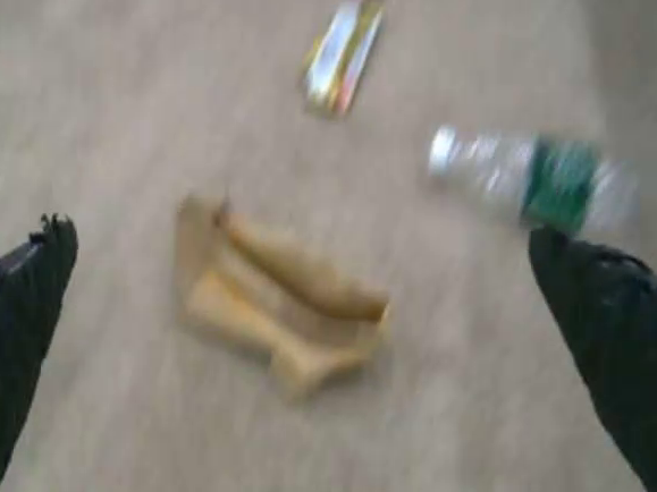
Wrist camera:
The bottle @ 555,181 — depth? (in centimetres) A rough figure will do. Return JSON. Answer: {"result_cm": 50}
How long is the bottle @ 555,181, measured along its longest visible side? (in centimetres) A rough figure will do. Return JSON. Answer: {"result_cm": 21}
